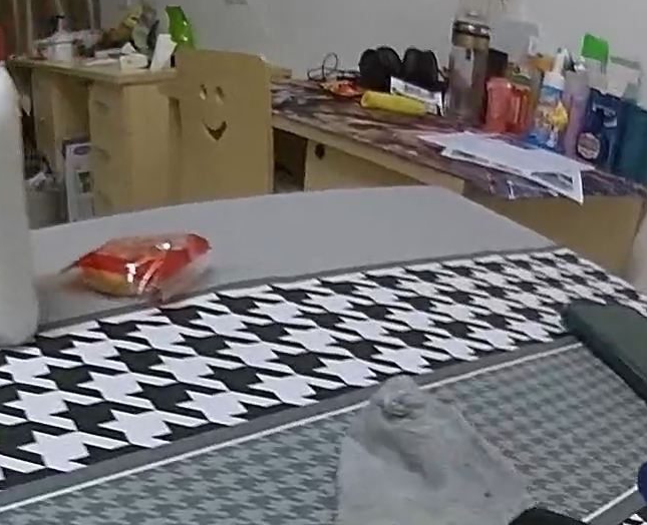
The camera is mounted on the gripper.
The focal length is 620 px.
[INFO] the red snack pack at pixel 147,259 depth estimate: 35 centimeters
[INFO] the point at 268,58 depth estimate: 207 centimeters
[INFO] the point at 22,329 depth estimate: 29 centimeters
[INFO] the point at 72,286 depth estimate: 36 centimeters
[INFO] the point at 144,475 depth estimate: 22 centimeters
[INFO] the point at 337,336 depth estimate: 33 centimeters
